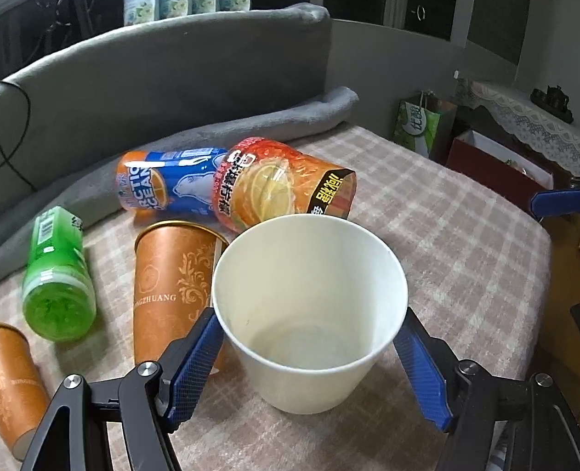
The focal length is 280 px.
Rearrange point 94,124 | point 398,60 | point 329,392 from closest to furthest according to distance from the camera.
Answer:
1. point 329,392
2. point 94,124
3. point 398,60

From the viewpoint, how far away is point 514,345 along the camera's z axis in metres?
0.164

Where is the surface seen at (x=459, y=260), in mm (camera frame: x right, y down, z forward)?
(159, 24, 233)

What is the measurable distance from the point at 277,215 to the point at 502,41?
167.5 centimetres

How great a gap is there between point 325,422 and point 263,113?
0.410 m

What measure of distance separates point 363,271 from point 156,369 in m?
0.096

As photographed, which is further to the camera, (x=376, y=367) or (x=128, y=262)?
(x=128, y=262)

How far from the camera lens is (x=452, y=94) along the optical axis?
81.8cm

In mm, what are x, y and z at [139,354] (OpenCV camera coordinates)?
(-82, 64, 128)

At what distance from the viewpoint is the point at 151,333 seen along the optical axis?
0.430 feet

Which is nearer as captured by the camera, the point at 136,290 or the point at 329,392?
the point at 329,392

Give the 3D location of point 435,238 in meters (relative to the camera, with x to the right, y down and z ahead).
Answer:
(0.144, 0.003, 0.255)

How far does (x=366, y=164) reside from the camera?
1.180ft

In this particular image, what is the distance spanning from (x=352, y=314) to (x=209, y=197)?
0.521 feet

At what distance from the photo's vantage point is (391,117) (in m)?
0.662

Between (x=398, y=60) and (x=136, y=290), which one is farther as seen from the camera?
(x=398, y=60)

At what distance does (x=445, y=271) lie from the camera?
0.223 m

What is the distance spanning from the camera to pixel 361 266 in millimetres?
128

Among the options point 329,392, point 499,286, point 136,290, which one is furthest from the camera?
point 499,286

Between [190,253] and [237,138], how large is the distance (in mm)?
218

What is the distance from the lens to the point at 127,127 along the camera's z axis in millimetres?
287

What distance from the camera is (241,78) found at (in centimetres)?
35.3

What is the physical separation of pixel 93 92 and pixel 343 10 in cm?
153.3
